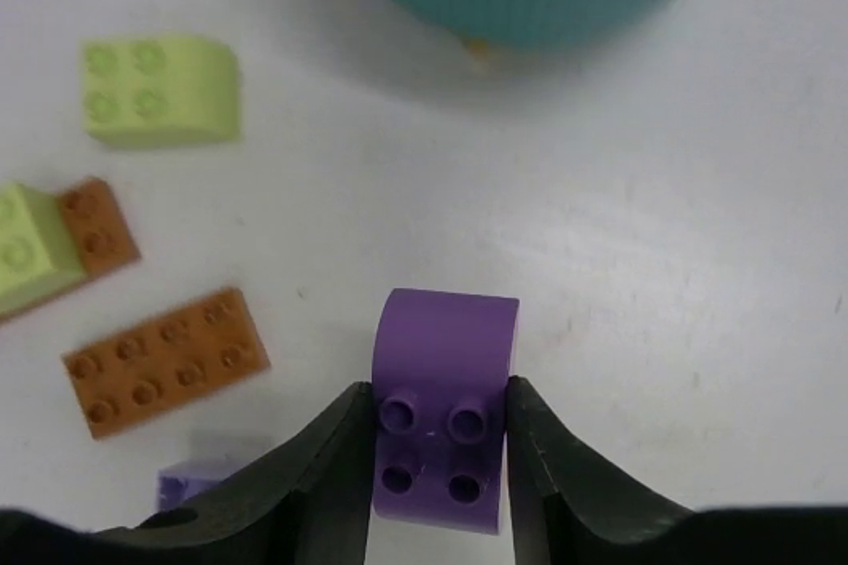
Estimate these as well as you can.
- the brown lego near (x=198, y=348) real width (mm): 31
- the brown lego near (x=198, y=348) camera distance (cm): 21.7
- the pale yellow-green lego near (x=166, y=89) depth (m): 0.213
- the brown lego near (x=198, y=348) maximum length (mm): 65
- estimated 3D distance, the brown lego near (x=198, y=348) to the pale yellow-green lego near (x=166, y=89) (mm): 88
